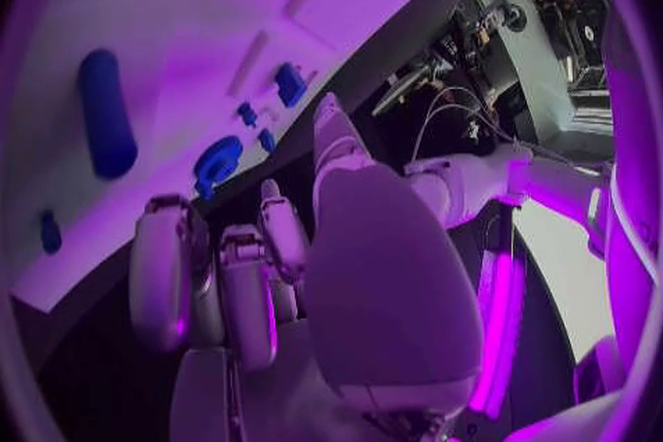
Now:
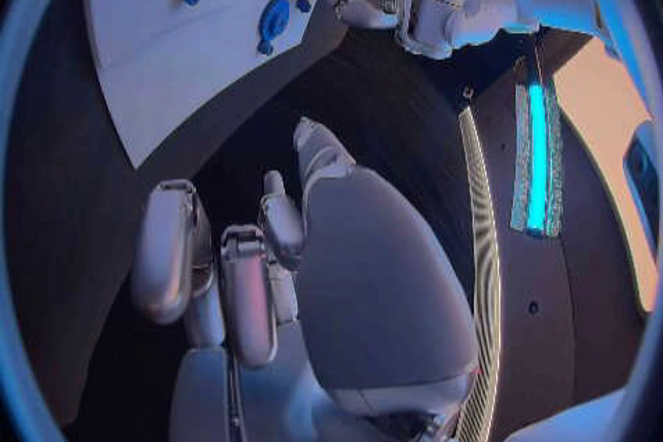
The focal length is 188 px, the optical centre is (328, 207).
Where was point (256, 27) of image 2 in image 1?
[190, 173]
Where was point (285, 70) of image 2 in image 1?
[242, 181]
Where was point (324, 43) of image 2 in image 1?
[298, 150]
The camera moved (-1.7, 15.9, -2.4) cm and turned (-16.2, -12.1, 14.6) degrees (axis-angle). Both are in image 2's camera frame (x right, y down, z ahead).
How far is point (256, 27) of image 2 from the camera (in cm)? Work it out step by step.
Match in image 1: (190, 173)
Lens distortion: too large to triangulate
Depth by eye ≈ 20.9 cm
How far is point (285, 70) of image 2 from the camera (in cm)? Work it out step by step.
Match in image 1: (242, 181)
Lens distortion: too large to triangulate
Depth by eye ≈ 41.8 cm
